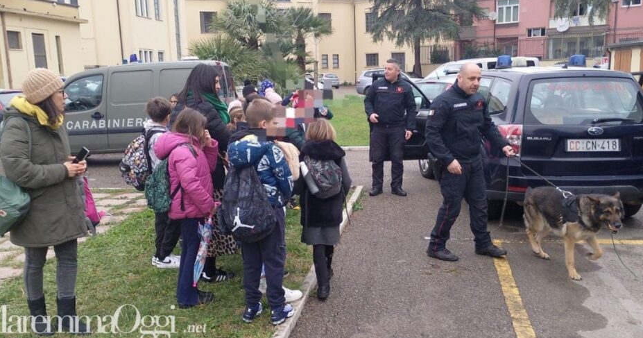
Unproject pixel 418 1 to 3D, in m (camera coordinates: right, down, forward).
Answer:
(7.29, -12.60, 40.84)

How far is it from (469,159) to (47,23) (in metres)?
23.7

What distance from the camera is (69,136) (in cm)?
1051

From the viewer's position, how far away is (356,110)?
22.0 m

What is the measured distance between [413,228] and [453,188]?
1.38 metres

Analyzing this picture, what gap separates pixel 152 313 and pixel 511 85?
14.4ft

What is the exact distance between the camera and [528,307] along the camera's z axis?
433cm

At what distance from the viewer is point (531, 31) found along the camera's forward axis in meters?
45.2

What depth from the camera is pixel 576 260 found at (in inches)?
211

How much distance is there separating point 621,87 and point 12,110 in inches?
227

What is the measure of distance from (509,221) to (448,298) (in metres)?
2.49

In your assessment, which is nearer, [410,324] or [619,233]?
[410,324]

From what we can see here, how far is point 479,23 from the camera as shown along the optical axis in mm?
47125

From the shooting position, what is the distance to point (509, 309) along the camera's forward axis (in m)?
4.30

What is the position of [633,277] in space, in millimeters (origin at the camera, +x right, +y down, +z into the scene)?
(2794, 975, 4899)

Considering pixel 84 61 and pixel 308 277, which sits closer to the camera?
pixel 308 277

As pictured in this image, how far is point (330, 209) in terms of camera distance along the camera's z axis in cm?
431

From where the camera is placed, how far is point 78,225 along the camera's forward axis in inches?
145

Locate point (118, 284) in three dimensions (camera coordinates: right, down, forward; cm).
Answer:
(-174, 99, 469)

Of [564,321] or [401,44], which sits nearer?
[564,321]

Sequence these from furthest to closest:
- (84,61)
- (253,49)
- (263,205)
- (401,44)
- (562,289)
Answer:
(401,44), (84,61), (253,49), (562,289), (263,205)

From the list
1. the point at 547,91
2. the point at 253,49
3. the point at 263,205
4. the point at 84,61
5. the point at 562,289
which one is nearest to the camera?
the point at 263,205

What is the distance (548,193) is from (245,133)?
3.12 metres
